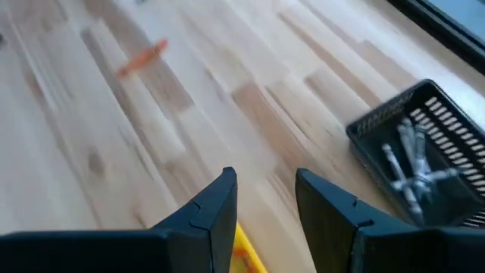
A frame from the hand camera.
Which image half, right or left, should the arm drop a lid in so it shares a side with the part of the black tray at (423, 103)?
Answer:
Right
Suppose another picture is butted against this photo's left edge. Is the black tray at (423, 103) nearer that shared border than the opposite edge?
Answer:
No
